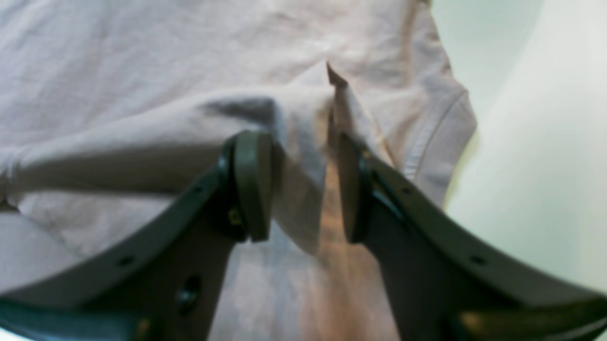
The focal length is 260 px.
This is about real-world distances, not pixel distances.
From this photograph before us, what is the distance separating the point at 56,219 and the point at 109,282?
13.0 cm

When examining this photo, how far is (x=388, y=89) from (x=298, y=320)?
0.505ft

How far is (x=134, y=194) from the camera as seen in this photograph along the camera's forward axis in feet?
0.461

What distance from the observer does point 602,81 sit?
175 mm

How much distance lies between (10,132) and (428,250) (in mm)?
235

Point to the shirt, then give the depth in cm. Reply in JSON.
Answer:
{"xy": [142, 71], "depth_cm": 16.2}

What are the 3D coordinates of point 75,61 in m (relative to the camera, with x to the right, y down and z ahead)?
(-0.144, -0.069, 0.161)

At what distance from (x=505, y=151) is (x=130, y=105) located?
24.0 centimetres

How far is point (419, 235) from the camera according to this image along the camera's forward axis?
0.063m

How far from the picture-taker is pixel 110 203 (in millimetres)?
140

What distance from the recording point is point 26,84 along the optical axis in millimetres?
159

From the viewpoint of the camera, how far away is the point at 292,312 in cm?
15.5

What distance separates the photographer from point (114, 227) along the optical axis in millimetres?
138

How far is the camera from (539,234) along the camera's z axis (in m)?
0.169

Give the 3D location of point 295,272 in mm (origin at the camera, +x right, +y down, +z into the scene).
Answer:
(-6, 61, 156)
